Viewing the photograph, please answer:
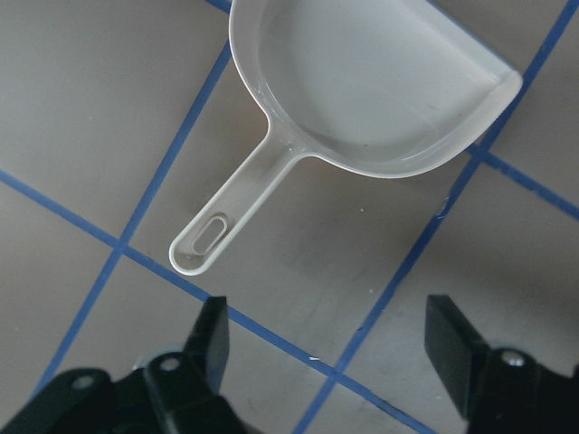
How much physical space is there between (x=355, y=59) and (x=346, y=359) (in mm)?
272

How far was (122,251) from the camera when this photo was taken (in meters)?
0.397

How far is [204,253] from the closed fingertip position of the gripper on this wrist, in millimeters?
223

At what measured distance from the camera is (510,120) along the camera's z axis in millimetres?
370

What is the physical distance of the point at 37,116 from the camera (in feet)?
1.274

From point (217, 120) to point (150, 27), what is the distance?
3.98 inches

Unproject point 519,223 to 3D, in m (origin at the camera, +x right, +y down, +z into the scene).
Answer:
(0.199, 0.008, 0.378)

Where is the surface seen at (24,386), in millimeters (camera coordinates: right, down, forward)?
(-267, 169, 414)

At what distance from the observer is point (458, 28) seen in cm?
35.3

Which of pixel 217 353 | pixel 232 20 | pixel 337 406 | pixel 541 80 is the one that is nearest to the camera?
pixel 217 353

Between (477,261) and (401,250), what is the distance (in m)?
0.069

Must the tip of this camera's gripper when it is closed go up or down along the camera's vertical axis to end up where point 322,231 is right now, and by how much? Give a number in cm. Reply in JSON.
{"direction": "up", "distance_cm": 2.4}

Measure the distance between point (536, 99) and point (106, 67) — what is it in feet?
1.252

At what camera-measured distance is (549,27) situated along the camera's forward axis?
360mm

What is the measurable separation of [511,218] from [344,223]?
5.86 inches

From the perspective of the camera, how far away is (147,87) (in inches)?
15.02

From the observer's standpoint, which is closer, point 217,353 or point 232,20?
point 217,353

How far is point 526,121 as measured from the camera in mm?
369

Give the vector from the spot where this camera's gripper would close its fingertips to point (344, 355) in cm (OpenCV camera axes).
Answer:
(3.3, 9.3, 23.7)

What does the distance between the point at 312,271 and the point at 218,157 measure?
0.135 m

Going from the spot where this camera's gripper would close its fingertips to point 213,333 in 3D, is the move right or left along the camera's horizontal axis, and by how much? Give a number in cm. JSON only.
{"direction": "left", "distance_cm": 3.5}

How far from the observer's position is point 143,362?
40.4cm

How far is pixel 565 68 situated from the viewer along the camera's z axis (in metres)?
0.363

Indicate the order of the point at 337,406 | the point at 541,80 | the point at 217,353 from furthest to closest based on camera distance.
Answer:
the point at 337,406 > the point at 541,80 > the point at 217,353

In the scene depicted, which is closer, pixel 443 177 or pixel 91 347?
pixel 443 177

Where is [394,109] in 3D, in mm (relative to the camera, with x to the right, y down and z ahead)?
(86, -92, 370)

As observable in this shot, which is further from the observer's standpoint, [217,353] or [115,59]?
[115,59]
